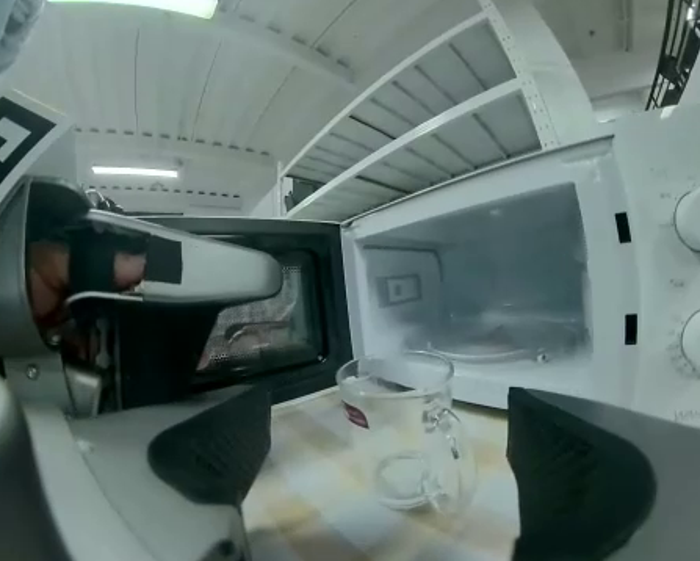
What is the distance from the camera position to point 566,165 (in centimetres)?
13.0

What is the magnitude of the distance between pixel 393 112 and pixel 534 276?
135.9cm

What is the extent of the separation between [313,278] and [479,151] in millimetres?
1164

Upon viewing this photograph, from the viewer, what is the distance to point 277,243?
30.0 cm

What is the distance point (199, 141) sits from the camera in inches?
105.86

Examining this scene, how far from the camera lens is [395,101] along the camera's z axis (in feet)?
3.75

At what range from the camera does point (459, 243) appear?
461mm

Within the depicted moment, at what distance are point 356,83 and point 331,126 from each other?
3.373 ft

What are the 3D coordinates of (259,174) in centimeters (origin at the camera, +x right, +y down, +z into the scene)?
(-152.2, -170.9, 364.8)

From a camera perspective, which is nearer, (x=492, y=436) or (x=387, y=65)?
(x=492, y=436)

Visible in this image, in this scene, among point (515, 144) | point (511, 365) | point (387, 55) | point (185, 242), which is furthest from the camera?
point (387, 55)

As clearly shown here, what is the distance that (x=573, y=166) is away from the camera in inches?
4.93

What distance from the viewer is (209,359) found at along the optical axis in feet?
0.87

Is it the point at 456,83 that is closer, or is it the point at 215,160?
the point at 456,83

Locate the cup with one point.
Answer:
(406, 431)

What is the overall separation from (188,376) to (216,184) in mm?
4684

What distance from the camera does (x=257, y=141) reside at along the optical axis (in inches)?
115.75

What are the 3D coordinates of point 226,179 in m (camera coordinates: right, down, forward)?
(-2.137, -1.682, 3.704)
